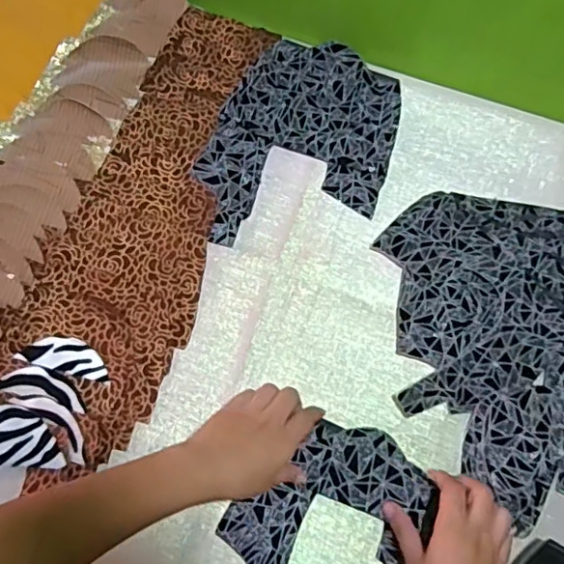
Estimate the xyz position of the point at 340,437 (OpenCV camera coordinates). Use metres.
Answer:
(0.051, 0.139, 0.538)

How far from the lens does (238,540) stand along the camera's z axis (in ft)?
1.673

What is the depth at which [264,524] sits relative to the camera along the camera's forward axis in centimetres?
51.7

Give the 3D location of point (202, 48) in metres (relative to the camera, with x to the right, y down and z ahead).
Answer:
(-0.093, -0.270, 0.657)

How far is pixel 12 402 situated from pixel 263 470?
0.789 feet

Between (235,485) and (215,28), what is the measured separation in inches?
19.72

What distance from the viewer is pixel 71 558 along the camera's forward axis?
36.2 cm

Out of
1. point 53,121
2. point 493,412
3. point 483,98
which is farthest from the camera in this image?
point 483,98

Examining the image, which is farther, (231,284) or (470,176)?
(470,176)

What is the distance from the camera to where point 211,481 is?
1.453 ft

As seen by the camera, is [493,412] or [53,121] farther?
[53,121]

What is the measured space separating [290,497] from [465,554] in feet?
0.472

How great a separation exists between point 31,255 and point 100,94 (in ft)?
0.649

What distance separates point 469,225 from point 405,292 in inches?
3.96

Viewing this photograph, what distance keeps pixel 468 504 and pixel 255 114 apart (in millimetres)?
425

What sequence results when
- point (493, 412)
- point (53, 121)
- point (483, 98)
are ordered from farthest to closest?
1. point (483, 98)
2. point (53, 121)
3. point (493, 412)

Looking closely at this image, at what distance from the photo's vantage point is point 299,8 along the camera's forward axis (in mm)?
644

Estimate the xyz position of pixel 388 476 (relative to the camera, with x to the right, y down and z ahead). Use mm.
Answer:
(92, 170, 532)

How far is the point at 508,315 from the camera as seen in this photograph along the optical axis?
57.9 centimetres

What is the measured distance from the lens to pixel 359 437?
21.14 inches

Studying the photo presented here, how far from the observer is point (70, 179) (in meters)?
0.590

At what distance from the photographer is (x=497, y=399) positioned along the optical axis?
1.824 ft

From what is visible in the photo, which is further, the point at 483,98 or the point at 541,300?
the point at 483,98
